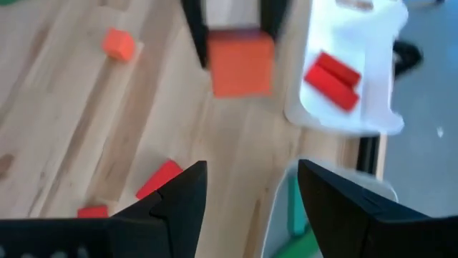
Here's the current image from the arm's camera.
Across the image, toward the orange-red block at (240,49), which way does the crimson red block at (169,170) need to go? Left or right?
Answer: right
Is the orange-red block at (240,49) a place that the red oblong block at (333,65) reaches by moving closer to the camera or farther from the camera?
Answer: closer
Given the location of the red oblong block at (333,65), what camera-frame translation (left/right, up/down, forward/back) would bring the crimson red block at (169,170) to it? Use cm. Positive means right and down and forward.
Answer: (+24.1, -15.5, +7.8)
To get to the orange-red block at (240,49), does the crimson red block at (169,170) need to travel up or down in the frame?
Answer: up
